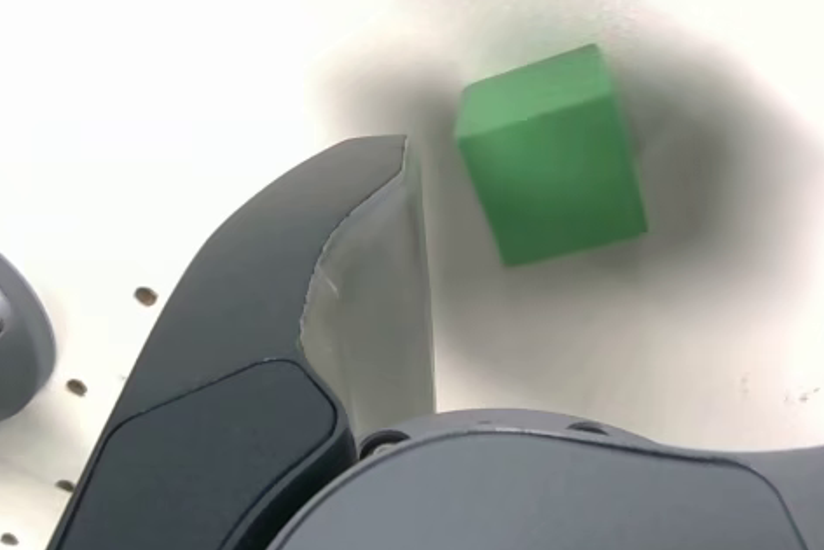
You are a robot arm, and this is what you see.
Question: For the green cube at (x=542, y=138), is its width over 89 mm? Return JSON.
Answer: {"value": false}

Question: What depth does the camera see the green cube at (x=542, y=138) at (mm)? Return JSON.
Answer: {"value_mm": 163}

